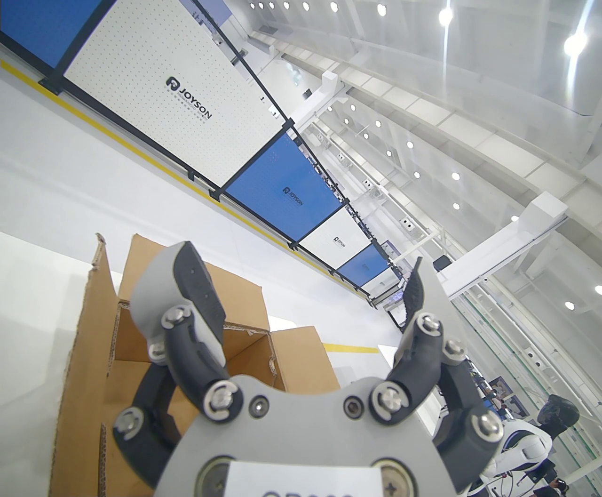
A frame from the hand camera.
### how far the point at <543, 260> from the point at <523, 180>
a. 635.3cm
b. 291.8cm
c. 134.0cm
b. 291.8cm

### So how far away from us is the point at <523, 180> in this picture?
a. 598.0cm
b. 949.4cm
a. 598.0cm

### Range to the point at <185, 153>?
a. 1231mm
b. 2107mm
b. 2107mm

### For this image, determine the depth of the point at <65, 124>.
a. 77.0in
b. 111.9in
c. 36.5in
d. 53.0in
d. 53.0in

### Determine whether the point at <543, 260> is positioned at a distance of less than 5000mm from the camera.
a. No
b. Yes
a. No

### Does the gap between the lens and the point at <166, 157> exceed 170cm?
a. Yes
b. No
a. Yes

